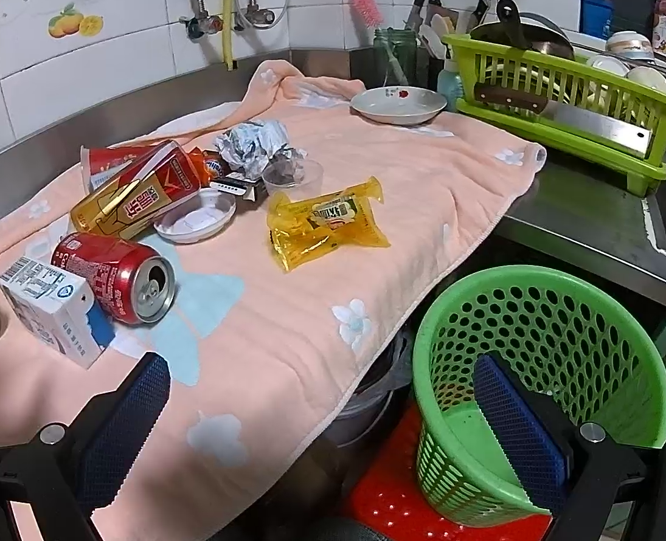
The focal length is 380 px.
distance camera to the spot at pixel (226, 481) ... 20.5 centimeters
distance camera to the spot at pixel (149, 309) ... 26.9 centimeters
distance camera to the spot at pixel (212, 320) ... 28.6 centimeters
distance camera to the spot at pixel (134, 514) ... 16.7 centimeters
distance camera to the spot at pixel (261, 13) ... 59.8 centimeters
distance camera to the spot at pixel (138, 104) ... 53.6 centimeters
